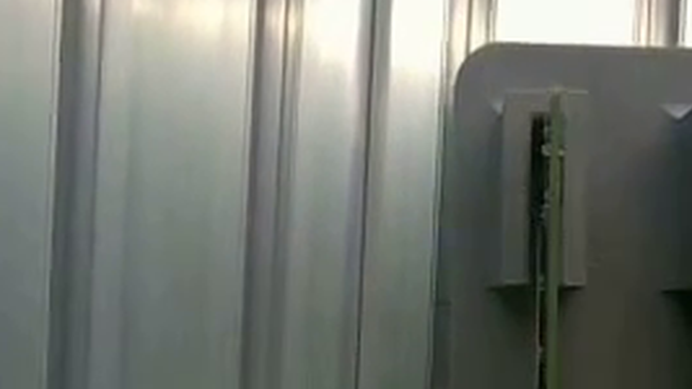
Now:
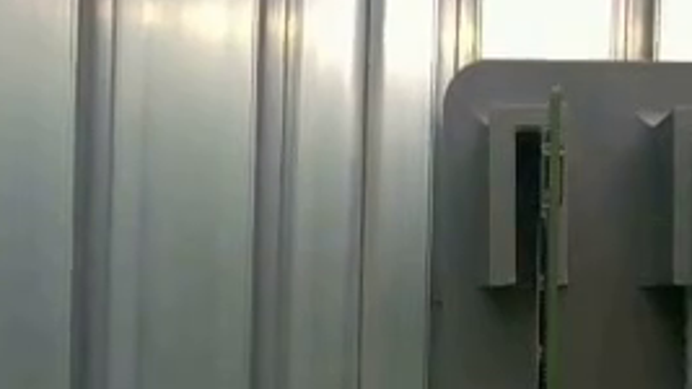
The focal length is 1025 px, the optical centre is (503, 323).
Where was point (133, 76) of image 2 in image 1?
[122, 54]
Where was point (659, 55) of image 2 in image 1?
[685, 42]
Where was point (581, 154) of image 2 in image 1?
[601, 147]
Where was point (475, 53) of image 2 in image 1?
[488, 35]
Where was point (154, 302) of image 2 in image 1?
[139, 296]
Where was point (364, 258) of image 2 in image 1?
[365, 253]
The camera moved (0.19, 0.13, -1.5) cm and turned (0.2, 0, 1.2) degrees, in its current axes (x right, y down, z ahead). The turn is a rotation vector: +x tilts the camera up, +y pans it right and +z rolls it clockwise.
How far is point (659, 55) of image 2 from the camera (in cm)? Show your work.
Match in image 1: (685, 42)
Lens distortion: small
Without the rotation = (685, 42) rotated by (-0.2, 0, -1.2) degrees = (679, 42)
Disparity in x = 679 - 659 = 20 px
Pixels from centre = 679 - 503 = 176 px
Depth = (focal length * move right - pixels from centre * move ahead) / disparity = (1025 * 0.19 - 176 * (-1.5)) / 20 = (194.75 - (-264)) / 20 = 458.75 / 20 = 22.9 cm
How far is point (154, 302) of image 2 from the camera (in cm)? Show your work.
Match in image 1: (139, 296)
Lens distortion: small
Without the rotation = (139, 296) rotated by (-0.2, 0, -1.2) degrees = (139, 307)
Disparity in x = 139 - 154 = -15 px
Pixels from centre = 139 - 503 = -364 px
Depth = (focal length * move right - pixels from centre * move ahead) / disparity = (1025 * 0.19 - (-364) * (-1.5)) / (-15) = (194.75 - 546) / (-15) = -351.25 / (-15) = 23.4 cm
